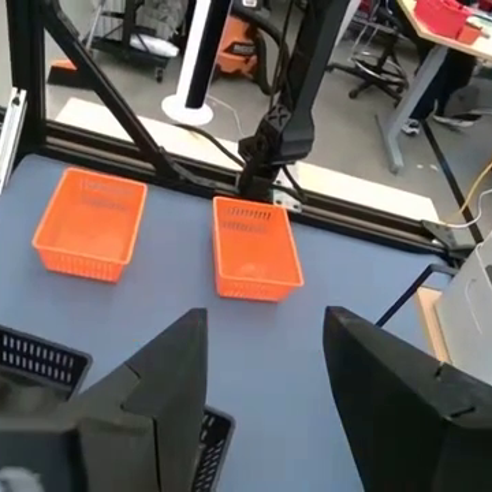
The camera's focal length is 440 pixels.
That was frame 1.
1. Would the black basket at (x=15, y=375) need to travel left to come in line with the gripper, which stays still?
No.
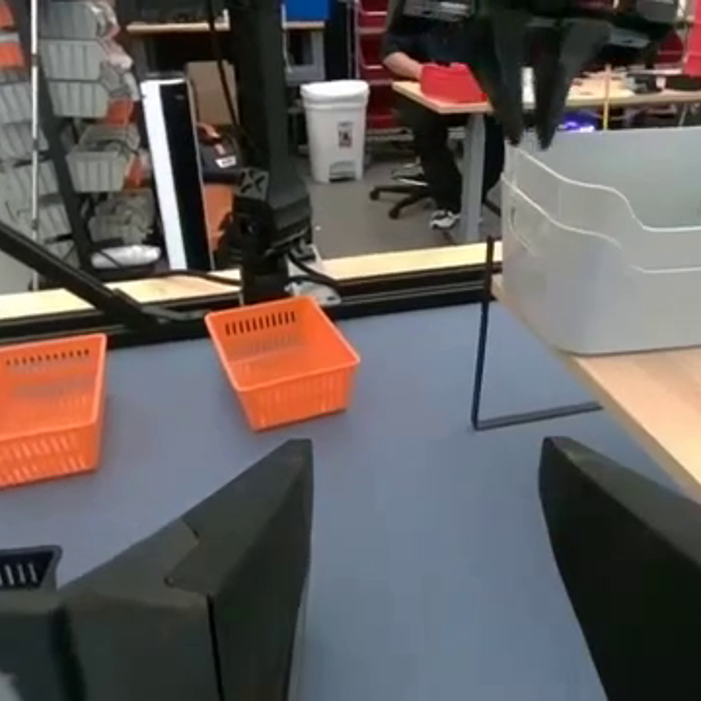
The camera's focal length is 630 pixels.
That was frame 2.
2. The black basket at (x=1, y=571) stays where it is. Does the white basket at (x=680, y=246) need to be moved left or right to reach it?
Left.
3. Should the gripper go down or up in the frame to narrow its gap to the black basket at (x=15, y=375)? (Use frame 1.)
Down.
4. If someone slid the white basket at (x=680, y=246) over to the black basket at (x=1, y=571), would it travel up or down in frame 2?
Down.
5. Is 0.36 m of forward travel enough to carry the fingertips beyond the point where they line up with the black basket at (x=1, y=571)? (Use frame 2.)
Yes.
